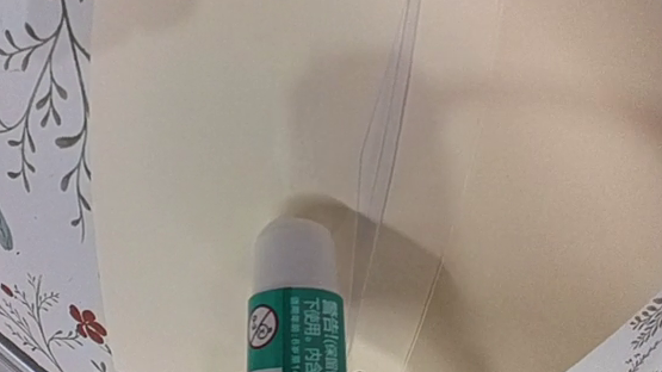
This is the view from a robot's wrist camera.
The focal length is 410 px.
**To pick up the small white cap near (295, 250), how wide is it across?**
19 mm.

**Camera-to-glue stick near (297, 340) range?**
80 mm.

